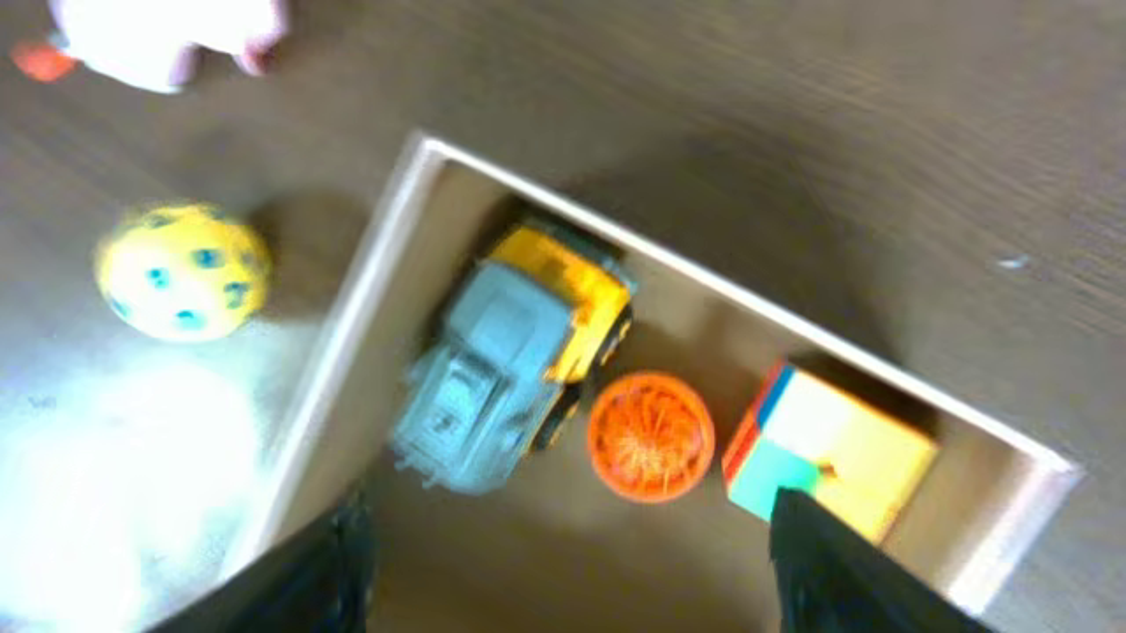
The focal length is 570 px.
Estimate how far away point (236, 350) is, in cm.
31.0
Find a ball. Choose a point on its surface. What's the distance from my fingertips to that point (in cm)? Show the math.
Where the fingertips would meet: at (556, 524), depth ≈ 9.5 cm
Ball: at (182, 262), depth ≈ 25.6 cm
Ahead = object depth − fingertip depth = 25.6 − 9.5 = 16.1 cm
Right of the fingertips ≈ -16.9 cm
Down from the fingertips ≈ -5.8 cm
Distance = √(ahead² + right² + down²) = √(16.1² + (-16.9)² + (-5.8)²) = 24.1 cm
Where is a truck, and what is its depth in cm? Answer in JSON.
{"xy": [537, 319], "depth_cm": 19.8}
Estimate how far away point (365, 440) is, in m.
0.239
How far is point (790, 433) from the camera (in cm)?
19.8
